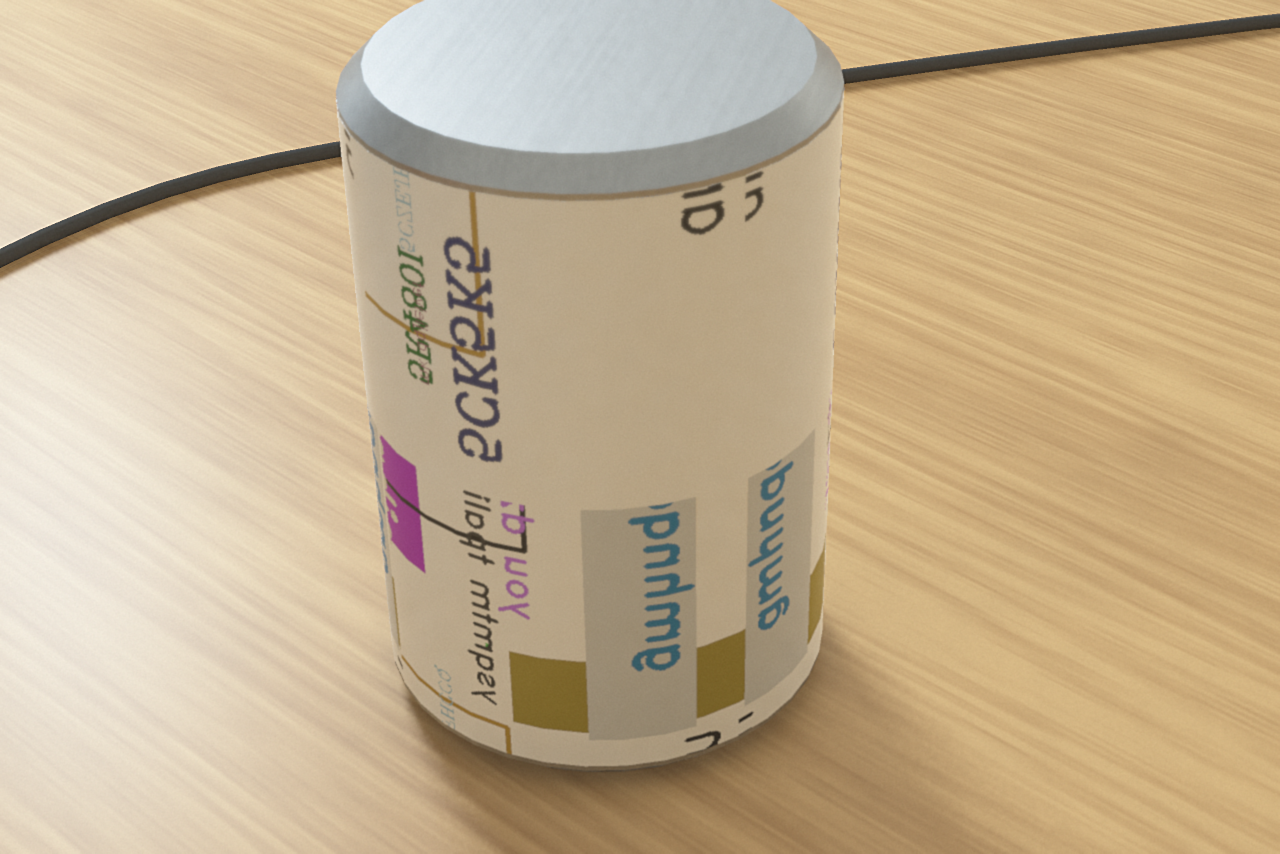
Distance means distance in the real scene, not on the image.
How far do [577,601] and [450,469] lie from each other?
0.091ft

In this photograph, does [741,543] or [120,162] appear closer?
[741,543]

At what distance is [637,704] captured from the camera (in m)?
0.33

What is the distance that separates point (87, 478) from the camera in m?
0.41

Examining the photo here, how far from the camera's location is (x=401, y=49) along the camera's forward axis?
31.1 centimetres

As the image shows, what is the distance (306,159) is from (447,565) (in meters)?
0.23

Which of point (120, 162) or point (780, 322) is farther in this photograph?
point (120, 162)

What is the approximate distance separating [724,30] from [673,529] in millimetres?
74

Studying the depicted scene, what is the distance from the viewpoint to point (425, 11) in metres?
0.32

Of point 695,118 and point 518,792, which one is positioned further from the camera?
point 518,792

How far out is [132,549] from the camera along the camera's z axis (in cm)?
39.5

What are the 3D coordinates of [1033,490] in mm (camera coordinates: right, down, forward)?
(75, 12, 406)

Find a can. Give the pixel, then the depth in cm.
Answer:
[598, 363], 29.5 cm

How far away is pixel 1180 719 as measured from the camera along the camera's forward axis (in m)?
0.35

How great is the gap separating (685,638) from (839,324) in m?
0.15

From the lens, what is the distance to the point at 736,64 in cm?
30.5

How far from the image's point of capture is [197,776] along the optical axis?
0.34 meters

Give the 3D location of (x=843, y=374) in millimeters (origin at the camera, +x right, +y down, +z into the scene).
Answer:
(42, -11, 442)
